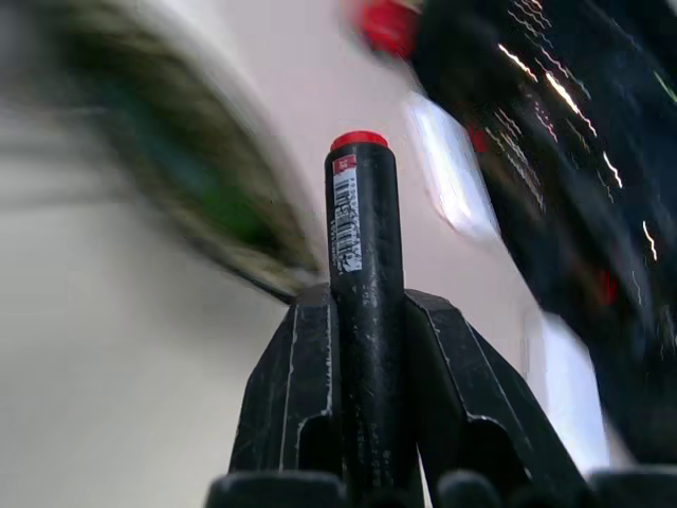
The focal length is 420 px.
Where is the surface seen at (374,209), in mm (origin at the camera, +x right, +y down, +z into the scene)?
(10, -11, 98)

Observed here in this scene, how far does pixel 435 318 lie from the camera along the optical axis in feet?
0.257

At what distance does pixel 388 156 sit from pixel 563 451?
0.245 ft

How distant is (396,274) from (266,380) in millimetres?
39

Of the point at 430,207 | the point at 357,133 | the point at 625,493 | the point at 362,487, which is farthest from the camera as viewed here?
the point at 430,207

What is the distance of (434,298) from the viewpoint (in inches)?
3.50

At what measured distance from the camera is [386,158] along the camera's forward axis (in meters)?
0.106

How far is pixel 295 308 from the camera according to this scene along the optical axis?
0.283ft

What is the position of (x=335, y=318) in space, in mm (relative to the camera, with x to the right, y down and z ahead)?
(0, 13, 83)

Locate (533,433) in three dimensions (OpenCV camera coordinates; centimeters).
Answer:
(2.8, 2.5, 5.8)

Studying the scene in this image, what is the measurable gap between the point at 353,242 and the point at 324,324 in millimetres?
24

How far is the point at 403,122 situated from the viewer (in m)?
0.567

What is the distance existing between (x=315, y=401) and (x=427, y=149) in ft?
1.786

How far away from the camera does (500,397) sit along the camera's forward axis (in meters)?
0.061

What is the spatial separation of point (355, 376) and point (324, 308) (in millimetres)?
15

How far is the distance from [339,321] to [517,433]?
4.0cm

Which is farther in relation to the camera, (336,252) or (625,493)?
(336,252)

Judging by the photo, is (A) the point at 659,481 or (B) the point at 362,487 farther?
(B) the point at 362,487

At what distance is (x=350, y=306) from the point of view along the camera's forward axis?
0.284 ft

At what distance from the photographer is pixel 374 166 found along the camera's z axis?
4.05 inches

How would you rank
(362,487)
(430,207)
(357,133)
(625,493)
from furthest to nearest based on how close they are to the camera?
(430,207), (357,133), (362,487), (625,493)

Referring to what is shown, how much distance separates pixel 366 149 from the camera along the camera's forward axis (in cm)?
10.4
